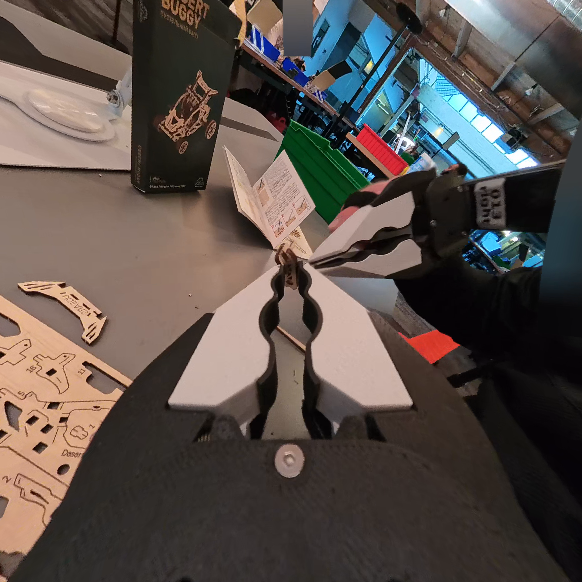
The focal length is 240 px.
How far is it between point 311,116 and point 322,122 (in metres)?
0.515

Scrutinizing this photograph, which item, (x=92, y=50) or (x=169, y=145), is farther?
(x=92, y=50)

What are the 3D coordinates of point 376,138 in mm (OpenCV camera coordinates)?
(592, -1058, 1689)

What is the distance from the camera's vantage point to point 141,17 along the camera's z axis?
0.196 m

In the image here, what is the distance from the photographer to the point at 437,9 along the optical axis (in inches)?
189.36

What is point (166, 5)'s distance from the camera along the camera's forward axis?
0.194m

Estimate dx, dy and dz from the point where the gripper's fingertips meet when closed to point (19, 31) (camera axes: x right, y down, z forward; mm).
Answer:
(-368, -337, 179)

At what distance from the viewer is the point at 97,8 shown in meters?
2.552

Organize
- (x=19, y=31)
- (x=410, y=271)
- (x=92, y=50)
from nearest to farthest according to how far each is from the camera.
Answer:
1. (x=410, y=271)
2. (x=19, y=31)
3. (x=92, y=50)

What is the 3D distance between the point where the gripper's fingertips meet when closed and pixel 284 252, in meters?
0.016

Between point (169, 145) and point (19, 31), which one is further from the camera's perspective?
point (19, 31)

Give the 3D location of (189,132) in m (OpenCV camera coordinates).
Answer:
(-0.112, -0.176, 0.272)

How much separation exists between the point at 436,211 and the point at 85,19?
367.1 cm

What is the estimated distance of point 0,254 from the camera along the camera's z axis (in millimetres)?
162

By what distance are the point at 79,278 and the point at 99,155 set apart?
0.174 m

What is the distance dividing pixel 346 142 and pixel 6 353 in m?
5.764

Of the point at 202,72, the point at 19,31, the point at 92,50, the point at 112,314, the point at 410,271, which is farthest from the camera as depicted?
the point at 92,50

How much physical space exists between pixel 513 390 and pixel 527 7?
479.2cm

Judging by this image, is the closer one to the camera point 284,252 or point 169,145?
point 284,252

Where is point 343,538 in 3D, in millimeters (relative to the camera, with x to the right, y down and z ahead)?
(9, 40, 40)

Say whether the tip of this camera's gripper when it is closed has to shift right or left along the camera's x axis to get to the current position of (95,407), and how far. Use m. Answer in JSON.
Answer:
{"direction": "left", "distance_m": 0.113}

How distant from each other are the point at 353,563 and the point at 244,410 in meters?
0.039

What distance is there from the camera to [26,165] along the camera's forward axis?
21.1 cm

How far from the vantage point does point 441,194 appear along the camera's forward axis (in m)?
0.207

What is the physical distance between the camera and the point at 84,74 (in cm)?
35.9

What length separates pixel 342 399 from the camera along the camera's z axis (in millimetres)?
65

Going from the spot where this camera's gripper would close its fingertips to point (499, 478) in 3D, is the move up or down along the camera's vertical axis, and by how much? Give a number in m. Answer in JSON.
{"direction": "down", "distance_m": 0.054}
